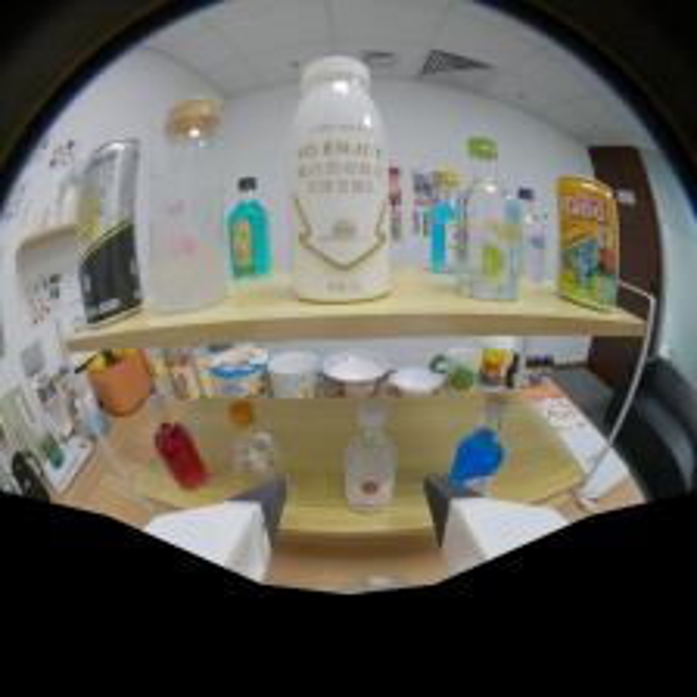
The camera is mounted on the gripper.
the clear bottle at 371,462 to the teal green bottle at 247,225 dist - 215mm
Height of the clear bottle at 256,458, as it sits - 98mm
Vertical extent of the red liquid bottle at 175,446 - 95mm
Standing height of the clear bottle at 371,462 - 99mm
